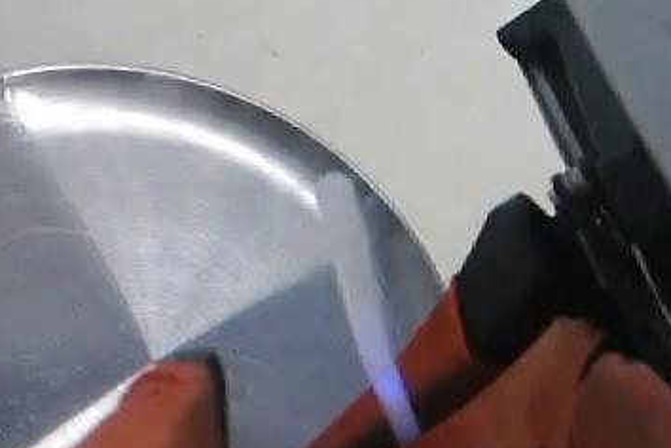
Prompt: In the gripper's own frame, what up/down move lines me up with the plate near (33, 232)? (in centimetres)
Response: Go 7.4 cm down.

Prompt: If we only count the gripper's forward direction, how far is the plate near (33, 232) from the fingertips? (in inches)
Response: Looks like 8.7 in.

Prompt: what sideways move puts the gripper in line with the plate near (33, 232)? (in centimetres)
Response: For the plate near (33, 232): 14.0 cm left.

